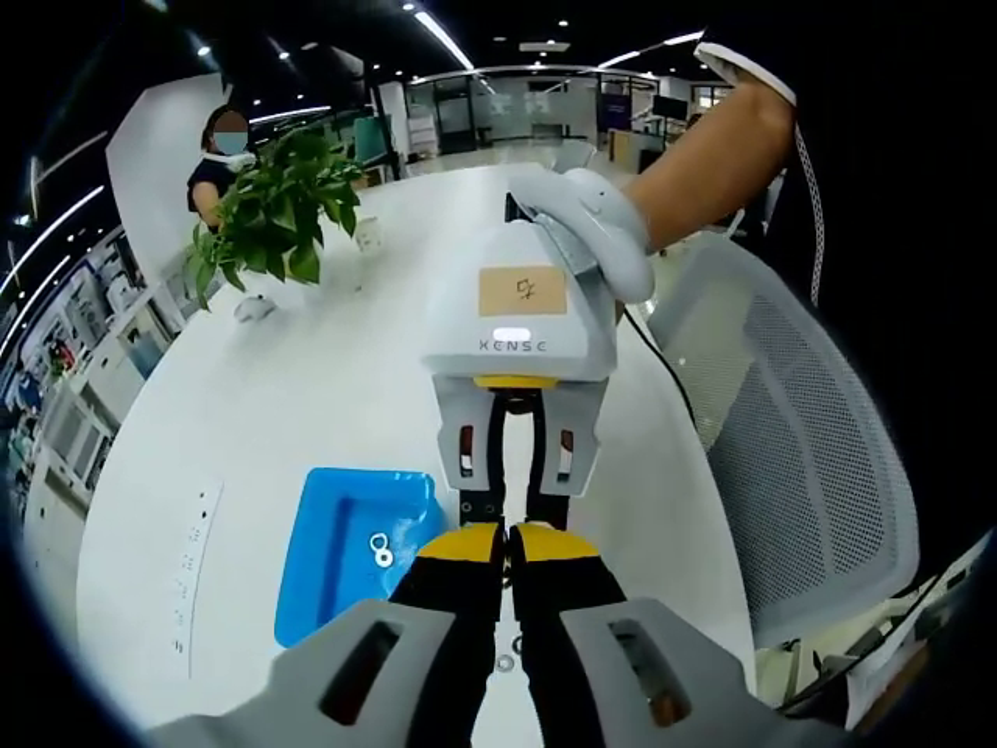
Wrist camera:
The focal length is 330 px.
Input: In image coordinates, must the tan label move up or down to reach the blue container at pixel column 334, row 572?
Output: down
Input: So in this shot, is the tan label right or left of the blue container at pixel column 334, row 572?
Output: right
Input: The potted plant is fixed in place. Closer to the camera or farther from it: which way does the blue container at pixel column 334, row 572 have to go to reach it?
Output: farther
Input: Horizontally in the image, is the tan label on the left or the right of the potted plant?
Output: right
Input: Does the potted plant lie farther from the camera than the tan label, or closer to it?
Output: farther
